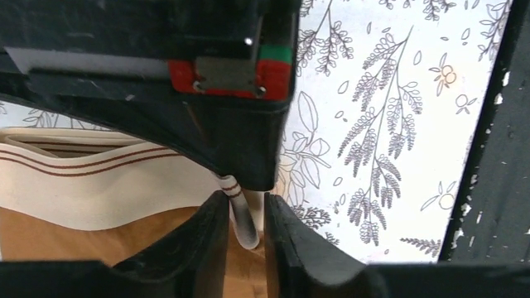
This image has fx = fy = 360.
Should you shift left or right to be lined up with the underwear at pixel column 97, row 190?

left

Could you work out how far sideways the hand has to go to line up with the brown fabric at pixel column 34, row 240 (centimeters)?

left: 11.5 cm

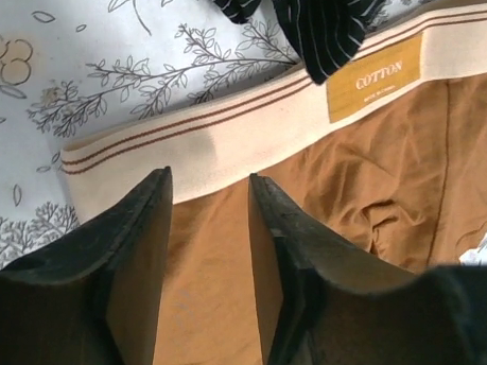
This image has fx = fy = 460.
Should you shift left or right to be lined up with the waistband at pixel column 468, row 34?

right

Could you work out how far sideways the hand has to go to line up with the brown fabric at pixel column 410, row 181 (centimeters)?

right: 11.2 cm

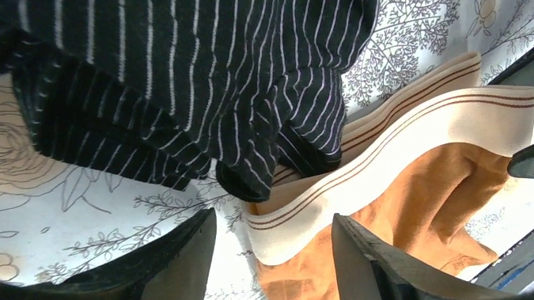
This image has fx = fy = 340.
Should you shift left or right to be lined up with the black garment at pixel column 172, row 77?

left

